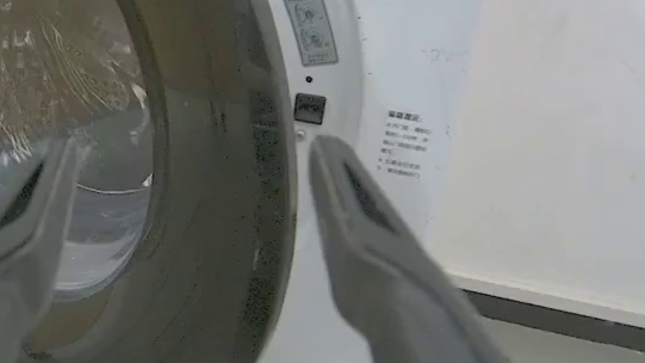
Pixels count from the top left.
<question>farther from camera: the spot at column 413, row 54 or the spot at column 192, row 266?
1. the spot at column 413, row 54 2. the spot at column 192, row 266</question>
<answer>1</answer>
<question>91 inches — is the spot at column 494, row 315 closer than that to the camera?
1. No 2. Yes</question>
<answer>2</answer>
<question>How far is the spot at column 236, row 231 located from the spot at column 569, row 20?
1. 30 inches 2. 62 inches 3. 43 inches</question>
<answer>1</answer>
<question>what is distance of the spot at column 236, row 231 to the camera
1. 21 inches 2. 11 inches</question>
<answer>2</answer>
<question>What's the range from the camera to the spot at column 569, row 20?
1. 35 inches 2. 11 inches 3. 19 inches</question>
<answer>1</answer>
